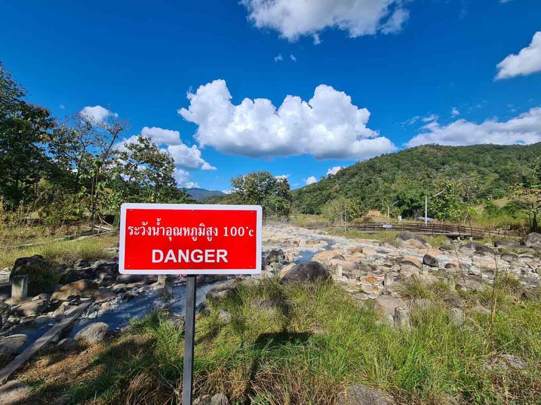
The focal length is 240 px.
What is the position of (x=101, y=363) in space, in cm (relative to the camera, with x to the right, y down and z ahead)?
(-171, 163, 240)

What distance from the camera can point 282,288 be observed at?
4.52 metres

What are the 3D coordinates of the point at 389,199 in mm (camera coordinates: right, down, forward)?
(18922, -548, 37875)

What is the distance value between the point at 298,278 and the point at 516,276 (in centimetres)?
645

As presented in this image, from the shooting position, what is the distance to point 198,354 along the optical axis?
242cm

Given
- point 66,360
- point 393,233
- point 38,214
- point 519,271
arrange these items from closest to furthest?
point 66,360 < point 519,271 < point 38,214 < point 393,233

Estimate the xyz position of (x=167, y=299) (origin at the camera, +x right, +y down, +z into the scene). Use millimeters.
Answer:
(-2012, 1899, 4625)

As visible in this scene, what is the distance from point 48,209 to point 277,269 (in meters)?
10.8

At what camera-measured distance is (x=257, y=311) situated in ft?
11.5

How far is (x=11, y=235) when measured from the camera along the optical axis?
634cm

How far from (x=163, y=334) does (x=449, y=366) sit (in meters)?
2.92

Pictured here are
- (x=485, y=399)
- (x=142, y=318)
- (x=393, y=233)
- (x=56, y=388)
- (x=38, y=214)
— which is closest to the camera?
(x=485, y=399)

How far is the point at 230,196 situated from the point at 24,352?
28797 mm

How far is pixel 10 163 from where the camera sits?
1151 centimetres

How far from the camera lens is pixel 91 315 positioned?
4.16 metres

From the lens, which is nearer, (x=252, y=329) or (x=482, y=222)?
(x=252, y=329)

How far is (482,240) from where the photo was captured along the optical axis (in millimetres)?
14414

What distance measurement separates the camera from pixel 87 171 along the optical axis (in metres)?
12.4

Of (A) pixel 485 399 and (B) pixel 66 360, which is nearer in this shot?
(A) pixel 485 399

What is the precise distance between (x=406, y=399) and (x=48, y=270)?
7.12 metres

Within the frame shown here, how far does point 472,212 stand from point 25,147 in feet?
100

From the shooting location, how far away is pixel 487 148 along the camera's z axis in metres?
58.7
